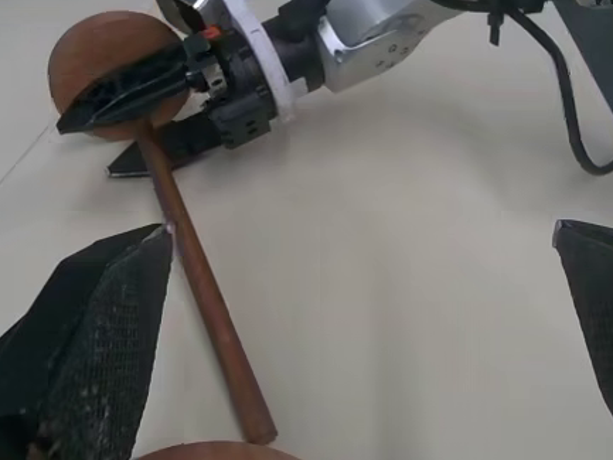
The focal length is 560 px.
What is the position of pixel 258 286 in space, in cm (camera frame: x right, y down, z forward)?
(-2.3, 2.7, 27.2)

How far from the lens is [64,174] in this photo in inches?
13.63

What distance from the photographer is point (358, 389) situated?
9.15 inches

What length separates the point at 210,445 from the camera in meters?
0.208

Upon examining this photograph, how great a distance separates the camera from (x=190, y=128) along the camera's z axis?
13.10 inches

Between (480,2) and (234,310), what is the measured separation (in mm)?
191

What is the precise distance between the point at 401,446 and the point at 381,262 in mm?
93

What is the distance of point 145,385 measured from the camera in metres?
0.090

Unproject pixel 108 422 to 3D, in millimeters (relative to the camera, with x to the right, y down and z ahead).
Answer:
(-26, 25, 74)

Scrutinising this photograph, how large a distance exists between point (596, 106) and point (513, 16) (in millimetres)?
133

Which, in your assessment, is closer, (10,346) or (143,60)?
(10,346)

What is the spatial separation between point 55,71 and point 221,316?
0.187 meters

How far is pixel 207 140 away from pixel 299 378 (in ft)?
0.533

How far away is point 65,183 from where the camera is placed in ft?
1.116

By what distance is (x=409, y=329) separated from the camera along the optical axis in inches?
9.91

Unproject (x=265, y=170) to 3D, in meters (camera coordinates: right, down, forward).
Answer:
(-0.025, -0.036, 0.337)

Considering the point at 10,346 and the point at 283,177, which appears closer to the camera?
the point at 10,346

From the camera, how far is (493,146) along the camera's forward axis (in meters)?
0.341

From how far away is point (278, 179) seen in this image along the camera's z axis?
331mm

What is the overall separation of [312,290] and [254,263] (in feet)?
0.113

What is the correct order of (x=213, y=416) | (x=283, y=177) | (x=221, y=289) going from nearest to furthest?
(x=213, y=416) < (x=221, y=289) < (x=283, y=177)

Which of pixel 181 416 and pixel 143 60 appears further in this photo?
pixel 143 60

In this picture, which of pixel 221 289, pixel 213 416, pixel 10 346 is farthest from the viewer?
pixel 221 289
